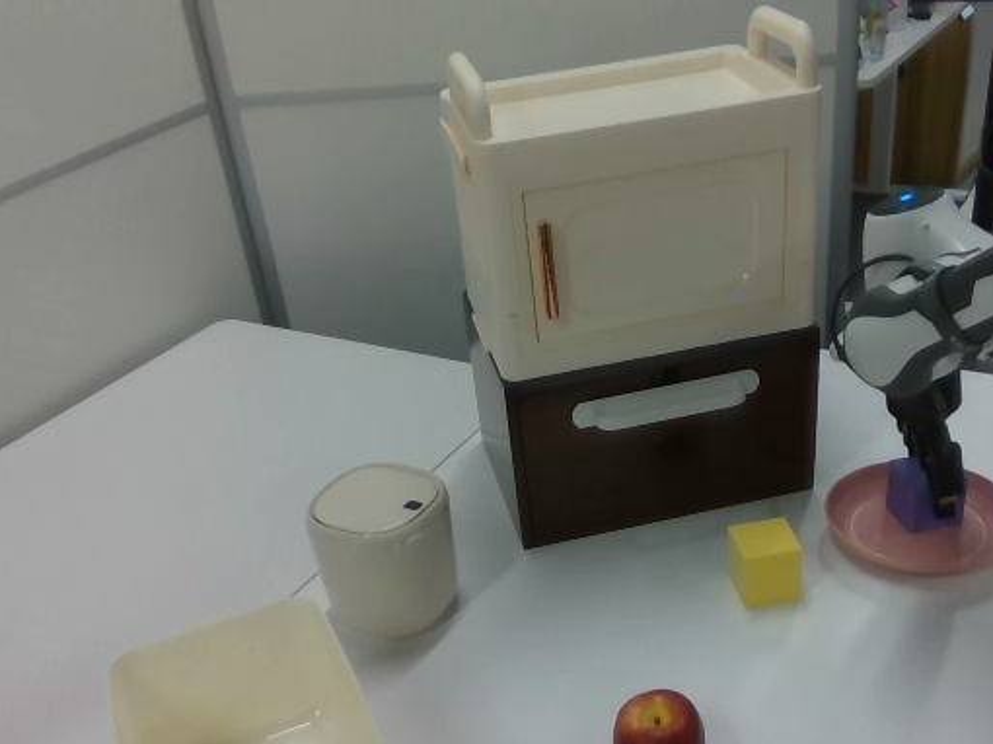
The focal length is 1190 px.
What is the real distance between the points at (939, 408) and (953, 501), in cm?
10.9
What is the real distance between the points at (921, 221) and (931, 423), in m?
0.225
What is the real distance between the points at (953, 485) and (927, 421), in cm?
7.3
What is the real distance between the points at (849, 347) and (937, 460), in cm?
20.6
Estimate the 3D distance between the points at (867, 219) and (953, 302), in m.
0.206
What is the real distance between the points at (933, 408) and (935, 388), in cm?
2.0
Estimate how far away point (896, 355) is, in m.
1.011
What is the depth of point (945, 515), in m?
1.248
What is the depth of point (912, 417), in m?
1.204
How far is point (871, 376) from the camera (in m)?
1.047
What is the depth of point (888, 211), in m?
1.090
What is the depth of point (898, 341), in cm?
100.3
